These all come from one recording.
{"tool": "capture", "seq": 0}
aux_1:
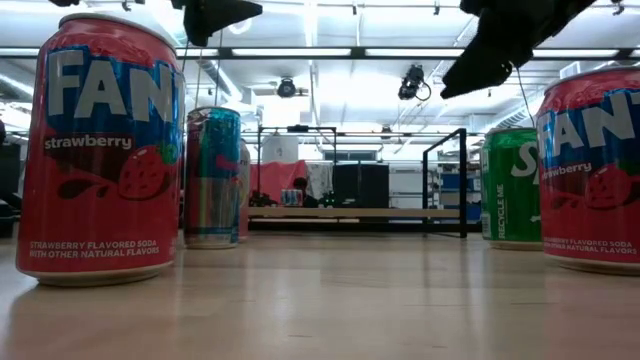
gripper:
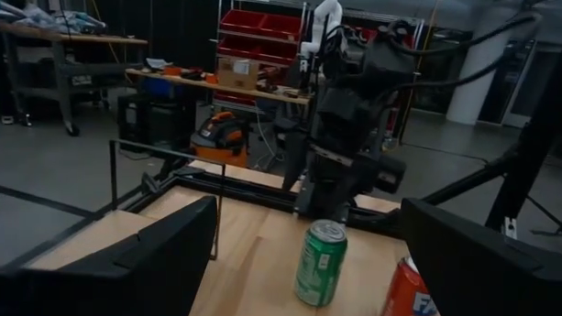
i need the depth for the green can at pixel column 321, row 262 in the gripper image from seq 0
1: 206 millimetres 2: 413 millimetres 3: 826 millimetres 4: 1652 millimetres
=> 2
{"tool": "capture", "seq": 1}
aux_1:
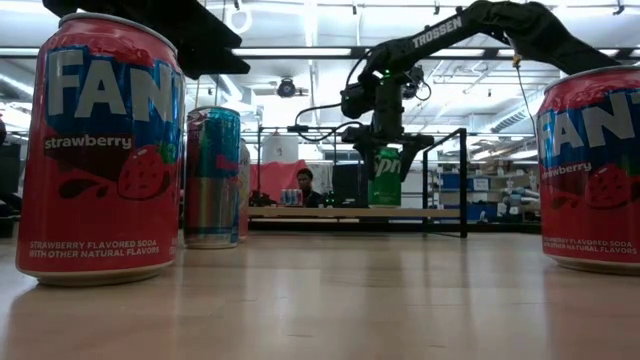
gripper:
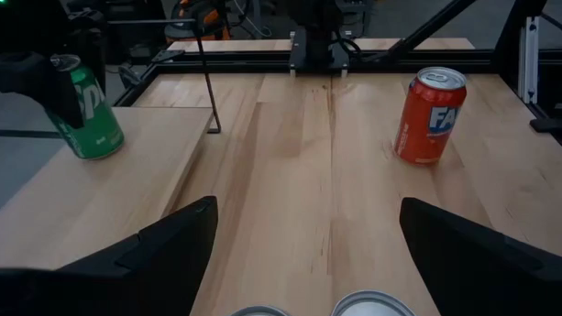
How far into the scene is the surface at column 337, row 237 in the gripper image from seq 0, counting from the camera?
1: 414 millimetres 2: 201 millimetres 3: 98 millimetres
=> 1
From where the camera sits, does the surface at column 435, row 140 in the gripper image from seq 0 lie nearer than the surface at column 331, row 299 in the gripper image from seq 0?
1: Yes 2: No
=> 2
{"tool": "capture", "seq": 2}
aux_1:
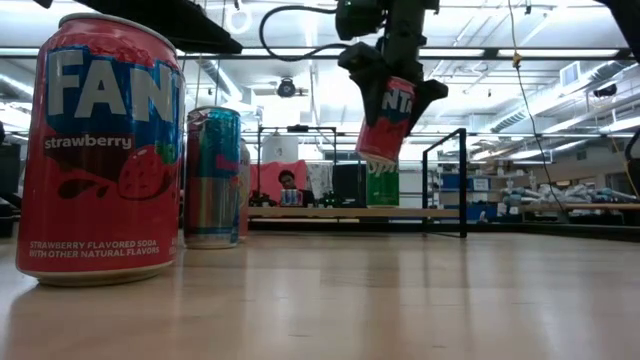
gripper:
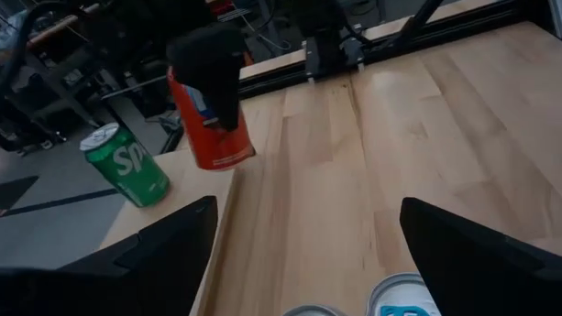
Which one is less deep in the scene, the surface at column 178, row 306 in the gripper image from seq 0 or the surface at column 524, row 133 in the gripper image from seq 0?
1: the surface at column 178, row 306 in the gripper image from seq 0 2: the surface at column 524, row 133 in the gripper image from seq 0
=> 1
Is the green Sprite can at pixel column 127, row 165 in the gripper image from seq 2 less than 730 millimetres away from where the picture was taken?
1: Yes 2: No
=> 1
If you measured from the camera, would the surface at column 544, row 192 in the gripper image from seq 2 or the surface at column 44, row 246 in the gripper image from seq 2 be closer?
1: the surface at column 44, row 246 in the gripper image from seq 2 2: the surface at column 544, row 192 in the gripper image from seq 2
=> 2
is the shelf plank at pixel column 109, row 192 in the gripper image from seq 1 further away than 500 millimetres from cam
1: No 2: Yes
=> 1
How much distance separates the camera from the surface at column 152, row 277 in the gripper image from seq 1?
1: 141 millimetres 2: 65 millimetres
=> 2
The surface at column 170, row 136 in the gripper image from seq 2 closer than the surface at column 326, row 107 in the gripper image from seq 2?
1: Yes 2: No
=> 2
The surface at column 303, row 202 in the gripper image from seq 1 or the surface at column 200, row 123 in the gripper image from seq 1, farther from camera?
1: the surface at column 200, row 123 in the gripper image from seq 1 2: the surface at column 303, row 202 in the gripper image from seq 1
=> 1
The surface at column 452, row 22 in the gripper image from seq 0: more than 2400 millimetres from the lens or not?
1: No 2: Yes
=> 2
